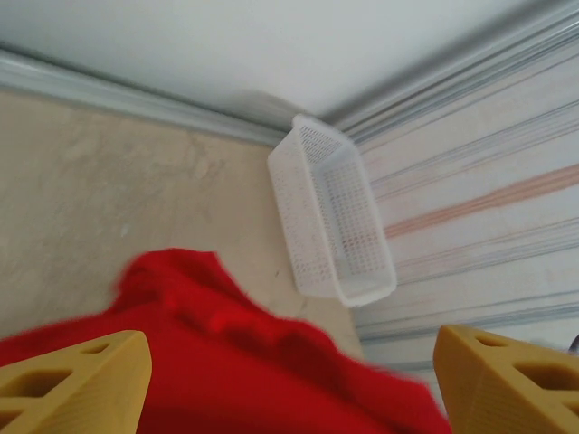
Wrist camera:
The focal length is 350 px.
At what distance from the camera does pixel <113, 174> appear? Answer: Approximately 42.7 cm.
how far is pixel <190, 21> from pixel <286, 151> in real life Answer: My estimate is 26.0 cm.
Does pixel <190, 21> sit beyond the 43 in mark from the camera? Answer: no
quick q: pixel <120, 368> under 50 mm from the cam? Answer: no
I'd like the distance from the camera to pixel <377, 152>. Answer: The depth is 80.9 cm.
